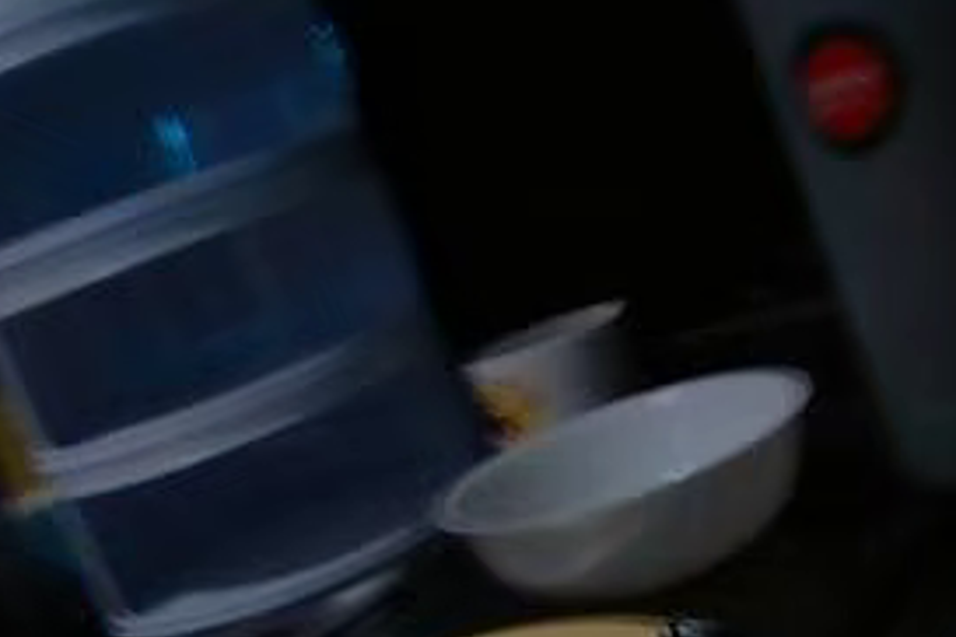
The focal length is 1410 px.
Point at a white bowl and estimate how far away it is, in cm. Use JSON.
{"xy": [544, 533], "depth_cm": 52.6}
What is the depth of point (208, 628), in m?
0.719
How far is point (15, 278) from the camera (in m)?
0.689
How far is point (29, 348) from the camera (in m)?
0.705
